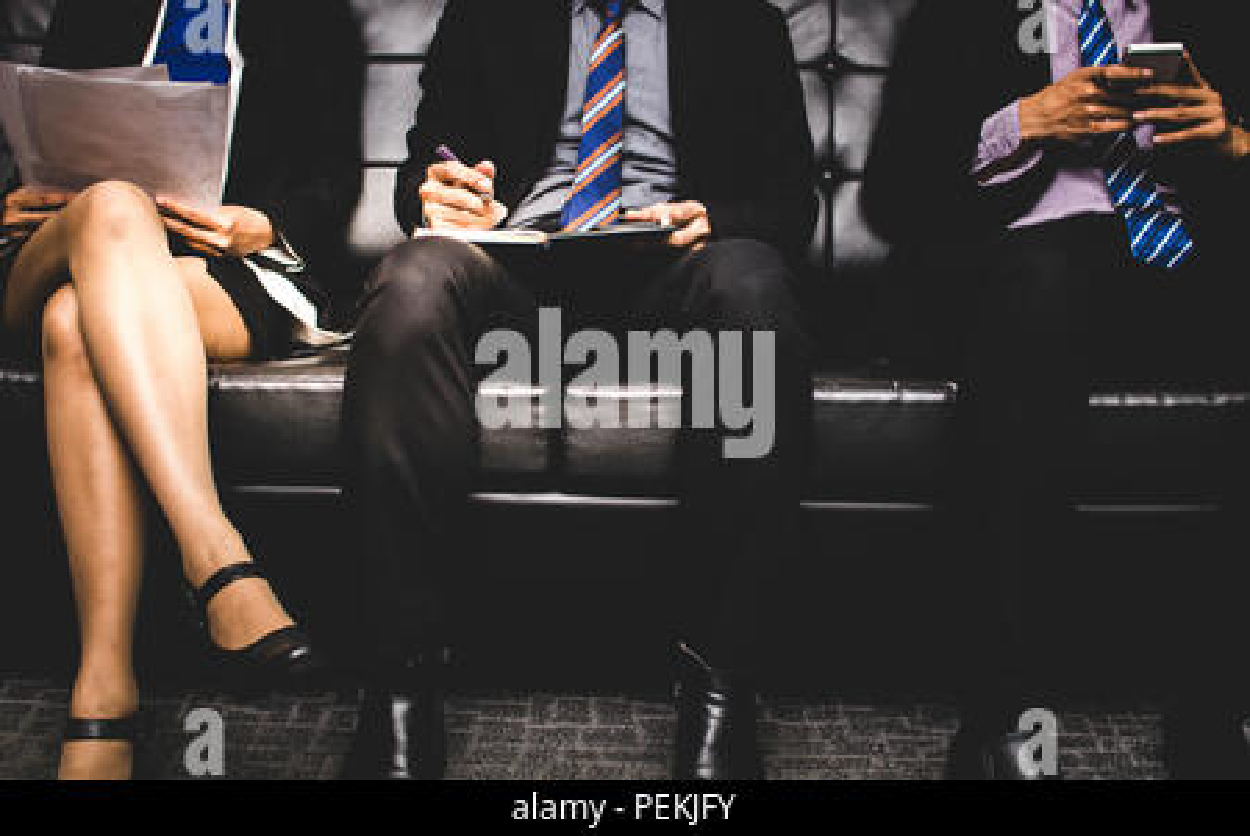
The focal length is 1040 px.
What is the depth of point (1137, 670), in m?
1.348
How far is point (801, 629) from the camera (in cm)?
132.7
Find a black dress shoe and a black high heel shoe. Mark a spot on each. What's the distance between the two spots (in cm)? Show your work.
Black dress shoe: pixel (715, 723), depth ≈ 108.2 cm
Black high heel shoe: pixel (265, 654), depth ≈ 101.1 cm
Difference across the image ≈ 45.3 cm
Depth difference = 108.2 − 101.1 = 7.1 cm
Straight-line distance = √(difference across the image² + depth difference²) = √(45.3² + 7.1²) = 45.9 cm
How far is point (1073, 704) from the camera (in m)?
1.331
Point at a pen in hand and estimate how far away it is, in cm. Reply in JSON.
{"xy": [468, 195], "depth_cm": 133.3}
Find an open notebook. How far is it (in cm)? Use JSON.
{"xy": [559, 240], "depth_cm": 113.5}
